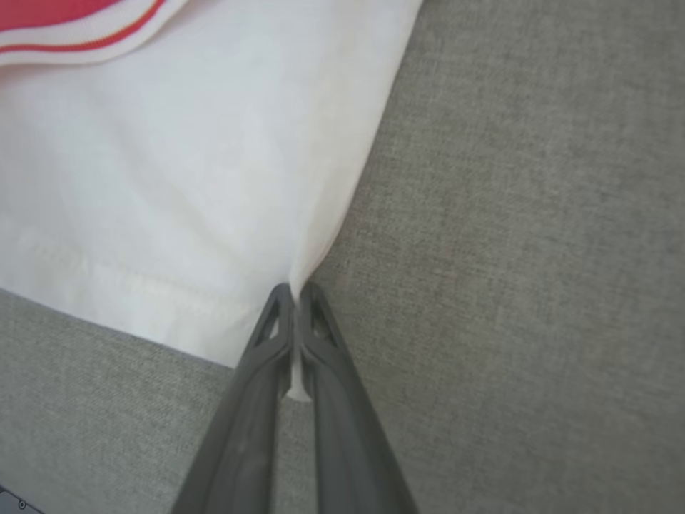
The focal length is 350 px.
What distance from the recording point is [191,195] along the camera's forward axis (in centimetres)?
9.6

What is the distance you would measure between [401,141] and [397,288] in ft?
0.124

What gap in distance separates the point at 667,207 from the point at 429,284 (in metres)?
0.058

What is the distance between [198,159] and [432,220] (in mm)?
66

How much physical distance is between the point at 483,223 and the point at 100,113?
0.113 m

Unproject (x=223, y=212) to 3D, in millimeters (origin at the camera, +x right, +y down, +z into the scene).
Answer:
(-33, -13, 96)

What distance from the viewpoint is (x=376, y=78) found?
0.303 feet

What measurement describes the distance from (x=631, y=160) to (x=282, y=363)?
9.5cm

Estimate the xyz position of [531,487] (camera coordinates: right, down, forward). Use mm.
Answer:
(46, 56, 88)

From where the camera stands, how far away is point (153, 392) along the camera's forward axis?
0.320 feet

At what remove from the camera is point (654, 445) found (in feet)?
0.280

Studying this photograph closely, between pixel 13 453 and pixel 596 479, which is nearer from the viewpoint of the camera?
pixel 596 479

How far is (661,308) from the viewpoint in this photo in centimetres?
8.6

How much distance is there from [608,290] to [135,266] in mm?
124

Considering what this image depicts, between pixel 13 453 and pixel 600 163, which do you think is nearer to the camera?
pixel 600 163

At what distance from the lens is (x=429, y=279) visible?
9.0 cm

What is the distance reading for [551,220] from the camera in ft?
0.289

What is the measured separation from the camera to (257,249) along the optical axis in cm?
9.5

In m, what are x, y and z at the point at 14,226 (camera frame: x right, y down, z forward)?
(-0.106, -0.010, 0.102)

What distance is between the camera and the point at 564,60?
0.297 ft
